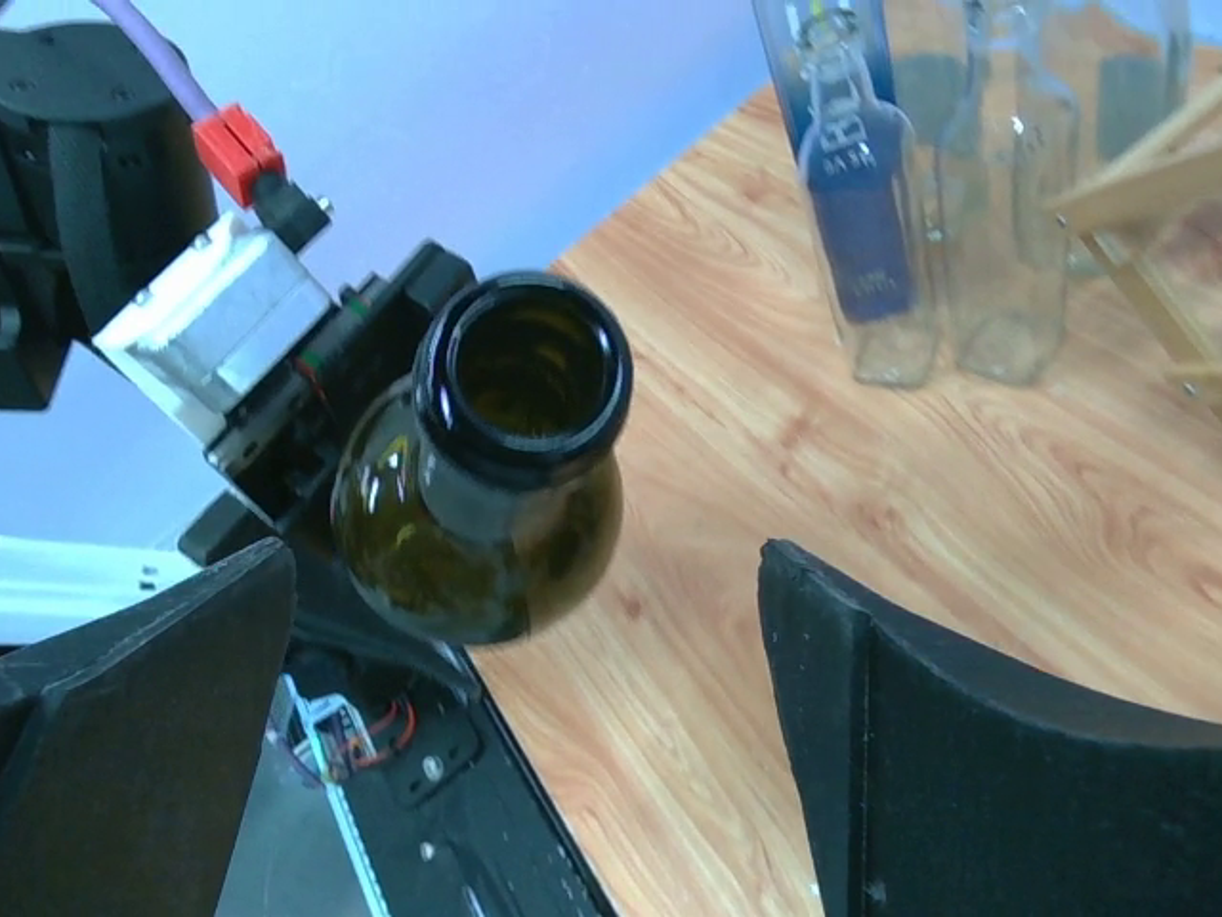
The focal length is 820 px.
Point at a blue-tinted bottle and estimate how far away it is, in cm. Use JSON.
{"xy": [854, 157], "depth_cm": 45.9}
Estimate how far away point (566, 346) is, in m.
0.113
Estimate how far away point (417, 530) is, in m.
0.180
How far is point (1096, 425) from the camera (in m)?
0.492
